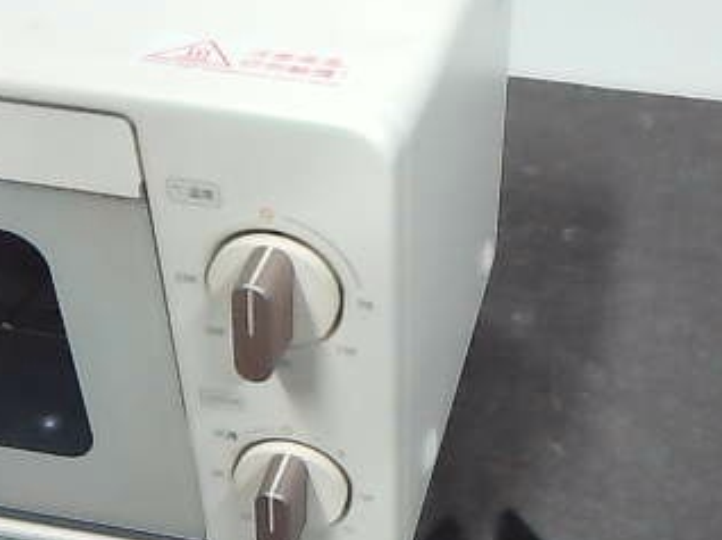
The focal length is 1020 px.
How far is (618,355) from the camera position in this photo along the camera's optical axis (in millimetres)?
481

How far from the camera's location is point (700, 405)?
45.1 centimetres

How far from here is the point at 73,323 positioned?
30.6 cm

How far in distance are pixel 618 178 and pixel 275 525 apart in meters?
0.39

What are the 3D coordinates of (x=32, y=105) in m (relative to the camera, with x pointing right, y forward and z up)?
(-0.079, 0.261, 0.040)

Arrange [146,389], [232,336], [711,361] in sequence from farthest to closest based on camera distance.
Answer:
[711,361] → [146,389] → [232,336]

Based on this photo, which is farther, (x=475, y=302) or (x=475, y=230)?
(x=475, y=302)

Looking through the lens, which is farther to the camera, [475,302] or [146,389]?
[475,302]

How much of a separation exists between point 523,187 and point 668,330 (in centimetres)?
14.9

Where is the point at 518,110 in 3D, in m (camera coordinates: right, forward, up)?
(0.107, 0.691, 0.109)

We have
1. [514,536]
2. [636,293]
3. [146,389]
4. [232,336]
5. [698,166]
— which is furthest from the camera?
[698,166]

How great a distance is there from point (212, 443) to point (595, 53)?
0.49 m

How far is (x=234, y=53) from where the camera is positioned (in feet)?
0.88

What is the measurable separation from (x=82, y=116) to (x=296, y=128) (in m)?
0.05

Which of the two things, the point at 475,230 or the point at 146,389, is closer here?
the point at 146,389

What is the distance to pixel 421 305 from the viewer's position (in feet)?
0.98

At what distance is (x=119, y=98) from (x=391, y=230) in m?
0.07

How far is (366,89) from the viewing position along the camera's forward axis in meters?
0.25

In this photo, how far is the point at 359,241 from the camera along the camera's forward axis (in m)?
0.26

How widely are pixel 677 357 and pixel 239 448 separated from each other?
0.823ft

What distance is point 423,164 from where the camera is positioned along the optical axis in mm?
272

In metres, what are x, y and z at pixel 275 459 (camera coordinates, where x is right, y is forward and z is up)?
(-0.025, 0.306, -0.056)

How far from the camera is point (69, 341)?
12.29 inches
